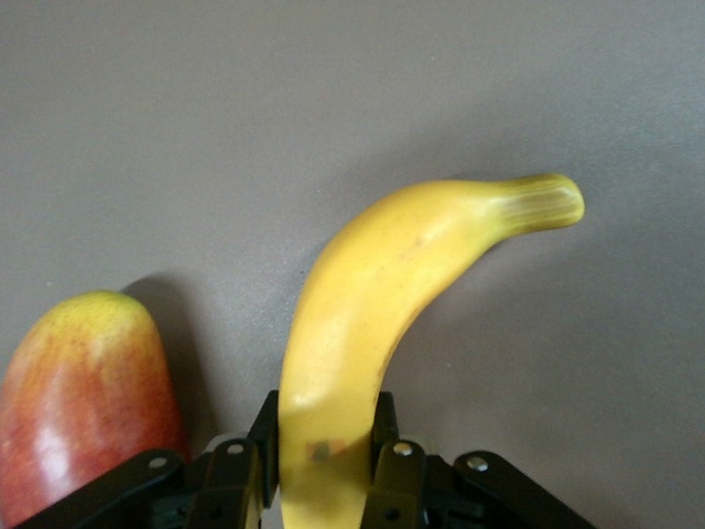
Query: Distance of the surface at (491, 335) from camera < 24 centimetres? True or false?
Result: true
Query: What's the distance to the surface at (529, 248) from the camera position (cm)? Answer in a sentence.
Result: The z-distance from the camera to the surface at (529, 248) is 16.5 centimetres.
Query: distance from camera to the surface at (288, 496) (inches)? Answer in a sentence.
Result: The camera is separated from the surface at (288, 496) by 5.0 inches.
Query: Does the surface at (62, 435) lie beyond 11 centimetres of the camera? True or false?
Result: true
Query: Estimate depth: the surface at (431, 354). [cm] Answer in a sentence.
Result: From where the picture was taken, the surface at (431, 354) is about 17.3 centimetres away.
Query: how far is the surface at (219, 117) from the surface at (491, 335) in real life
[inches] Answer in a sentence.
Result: The distance separating the surface at (491, 335) and the surface at (219, 117) is roughly 5.7 inches.
